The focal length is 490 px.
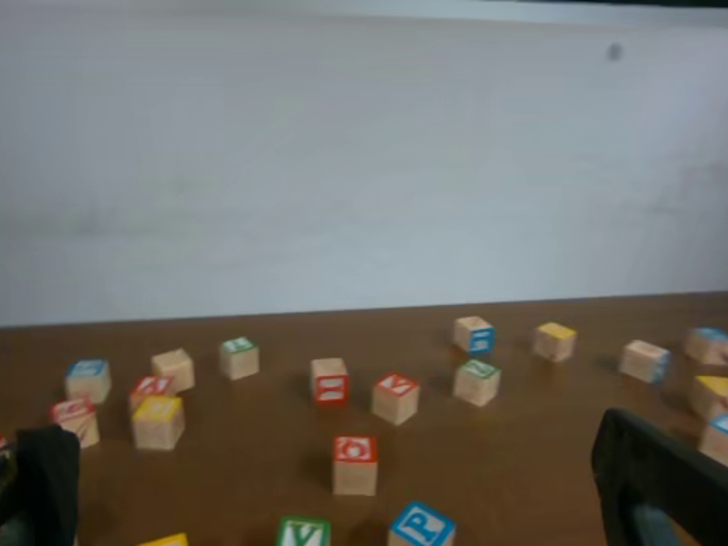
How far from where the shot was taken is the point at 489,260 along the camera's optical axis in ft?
2.293

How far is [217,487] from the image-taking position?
0.359 m

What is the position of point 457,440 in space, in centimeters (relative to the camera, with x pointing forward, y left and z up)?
(43.3, -8.0, -14.5)

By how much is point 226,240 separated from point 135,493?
323mm

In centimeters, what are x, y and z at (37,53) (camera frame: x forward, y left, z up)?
(48.5, 34.3, 23.1)

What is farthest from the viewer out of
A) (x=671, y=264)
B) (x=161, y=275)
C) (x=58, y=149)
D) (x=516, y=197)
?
(x=671, y=264)

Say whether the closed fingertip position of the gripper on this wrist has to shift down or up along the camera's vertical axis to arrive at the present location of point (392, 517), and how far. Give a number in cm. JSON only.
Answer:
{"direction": "down", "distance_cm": 13.8}

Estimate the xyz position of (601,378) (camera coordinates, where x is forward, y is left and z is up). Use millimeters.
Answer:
(548, -252, -113)

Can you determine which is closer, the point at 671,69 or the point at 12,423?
the point at 12,423

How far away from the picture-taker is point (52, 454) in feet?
0.264

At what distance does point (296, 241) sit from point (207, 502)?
345 mm

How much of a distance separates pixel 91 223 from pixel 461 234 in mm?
466

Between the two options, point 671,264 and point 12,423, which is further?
point 671,264

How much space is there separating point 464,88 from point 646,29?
0.247m

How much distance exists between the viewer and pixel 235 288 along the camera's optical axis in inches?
24.52

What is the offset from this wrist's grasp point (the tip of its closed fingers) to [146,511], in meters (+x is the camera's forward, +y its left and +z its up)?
(0.238, 0.144, -0.135)

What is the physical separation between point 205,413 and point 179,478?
0.273 feet

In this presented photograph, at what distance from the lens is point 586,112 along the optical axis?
0.660 metres

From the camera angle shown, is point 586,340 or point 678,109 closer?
point 586,340

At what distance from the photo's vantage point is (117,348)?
540mm

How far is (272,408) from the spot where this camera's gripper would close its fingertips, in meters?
0.380

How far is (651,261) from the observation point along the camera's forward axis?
77.0 centimetres

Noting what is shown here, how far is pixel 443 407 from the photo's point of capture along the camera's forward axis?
478 millimetres

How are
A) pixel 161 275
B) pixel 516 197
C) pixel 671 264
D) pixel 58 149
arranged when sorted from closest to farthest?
pixel 58 149
pixel 161 275
pixel 516 197
pixel 671 264

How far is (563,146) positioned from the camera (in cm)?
66.7

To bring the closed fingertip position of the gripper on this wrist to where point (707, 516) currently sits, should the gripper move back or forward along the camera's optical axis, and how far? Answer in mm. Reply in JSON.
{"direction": "back", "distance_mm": 25}

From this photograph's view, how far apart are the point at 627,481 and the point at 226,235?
0.558 meters
